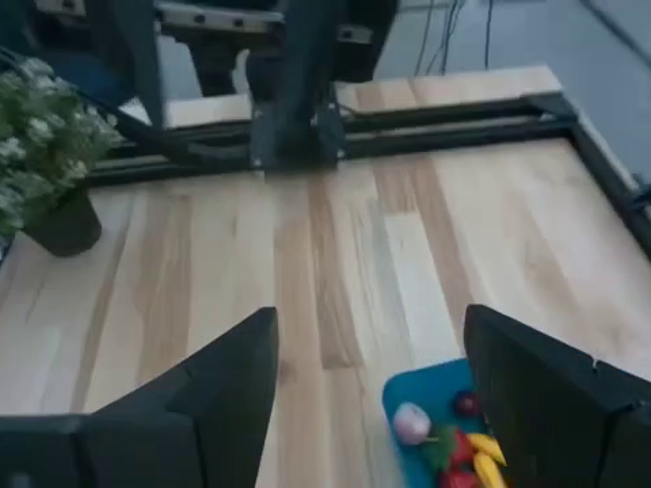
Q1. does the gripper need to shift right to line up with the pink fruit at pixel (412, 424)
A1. Yes.

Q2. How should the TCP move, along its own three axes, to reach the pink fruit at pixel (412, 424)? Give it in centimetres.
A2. 5.4 centimetres to the right, 19.8 centimetres down, 17.9 centimetres forward.

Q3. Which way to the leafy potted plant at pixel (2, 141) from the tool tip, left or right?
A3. Left.

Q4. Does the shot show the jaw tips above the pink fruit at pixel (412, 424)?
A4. Yes.

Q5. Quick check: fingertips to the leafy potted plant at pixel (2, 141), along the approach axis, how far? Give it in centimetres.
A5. 28.2 centimetres.

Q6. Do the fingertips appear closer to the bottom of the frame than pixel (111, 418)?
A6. No.

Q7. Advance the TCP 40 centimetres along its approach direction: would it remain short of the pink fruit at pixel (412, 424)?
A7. No.

